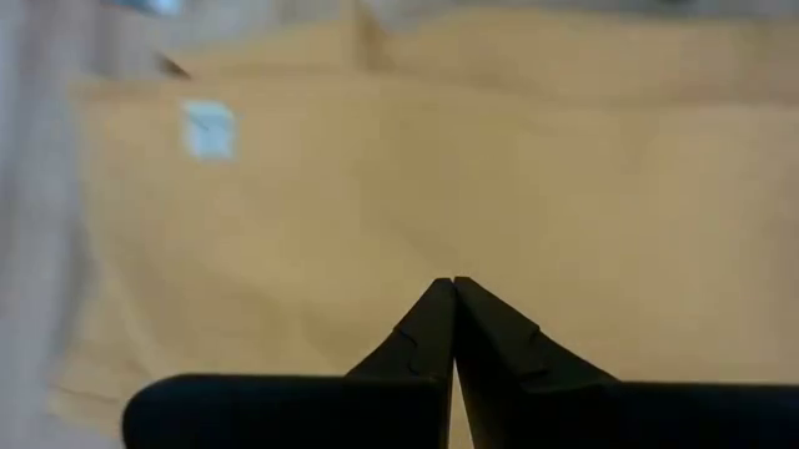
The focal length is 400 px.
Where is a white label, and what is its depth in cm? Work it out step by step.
Pixel: (209, 116)
Opposite edges: (185, 130), (234, 130)
Size in the image = 234 - 185 = 49 px
True size ≈ 3.1 cm
Depth = focal length * true size / size in the image = 400 * 3.1 / 49 = 25.3 cm
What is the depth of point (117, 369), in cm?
23.0
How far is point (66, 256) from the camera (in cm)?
24.1
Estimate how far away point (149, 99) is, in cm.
25.8
